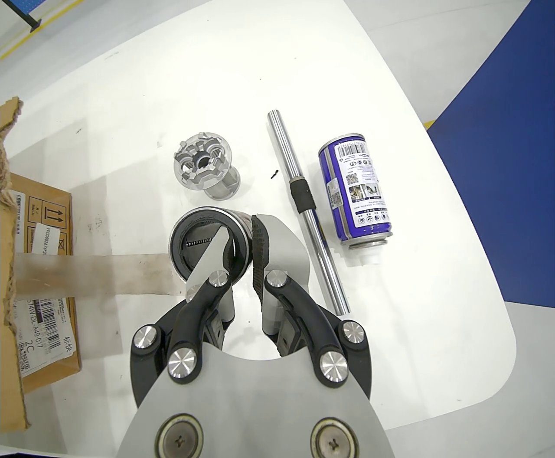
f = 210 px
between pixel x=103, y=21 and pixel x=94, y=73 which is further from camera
pixel x=103, y=21
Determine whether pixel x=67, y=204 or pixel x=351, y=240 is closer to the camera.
pixel x=351, y=240
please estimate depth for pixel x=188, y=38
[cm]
29.5 cm
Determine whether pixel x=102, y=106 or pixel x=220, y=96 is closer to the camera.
pixel x=220, y=96
